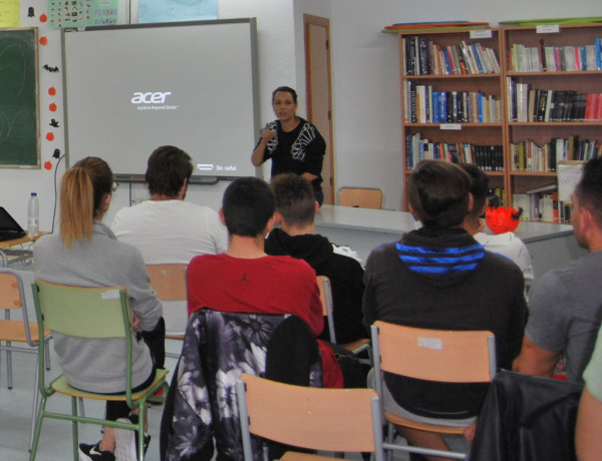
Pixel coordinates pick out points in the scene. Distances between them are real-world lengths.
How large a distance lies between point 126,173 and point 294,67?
67.0 inches

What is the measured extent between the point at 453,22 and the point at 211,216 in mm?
3860

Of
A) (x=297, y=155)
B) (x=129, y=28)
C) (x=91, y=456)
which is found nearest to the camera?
(x=91, y=456)

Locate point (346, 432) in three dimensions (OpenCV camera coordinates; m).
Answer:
(0.10, 0.45, 1.79)

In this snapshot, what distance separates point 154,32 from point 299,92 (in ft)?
4.22

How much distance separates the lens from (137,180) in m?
6.73

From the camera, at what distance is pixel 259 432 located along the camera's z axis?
189 cm

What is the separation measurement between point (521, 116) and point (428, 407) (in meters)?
4.41

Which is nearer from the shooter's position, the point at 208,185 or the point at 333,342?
the point at 333,342

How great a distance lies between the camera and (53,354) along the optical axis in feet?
14.6

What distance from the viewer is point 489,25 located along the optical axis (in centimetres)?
640

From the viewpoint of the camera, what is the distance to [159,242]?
3.30m

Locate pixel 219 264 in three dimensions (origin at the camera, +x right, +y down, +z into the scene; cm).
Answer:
(-23, 9, 227)

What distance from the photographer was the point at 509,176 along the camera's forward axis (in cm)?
639

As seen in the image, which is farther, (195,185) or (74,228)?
(195,185)

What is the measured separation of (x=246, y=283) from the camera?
221 cm

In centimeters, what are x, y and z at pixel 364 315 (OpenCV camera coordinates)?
(20, 27, 253)

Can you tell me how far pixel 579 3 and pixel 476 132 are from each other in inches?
50.2

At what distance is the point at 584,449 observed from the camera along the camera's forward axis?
1.24m

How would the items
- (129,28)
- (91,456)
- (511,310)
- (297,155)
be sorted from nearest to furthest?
(511,310)
(91,456)
(297,155)
(129,28)

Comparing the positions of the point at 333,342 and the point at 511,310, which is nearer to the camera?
the point at 511,310

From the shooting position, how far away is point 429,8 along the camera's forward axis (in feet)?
22.3

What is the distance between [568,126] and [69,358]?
481 cm
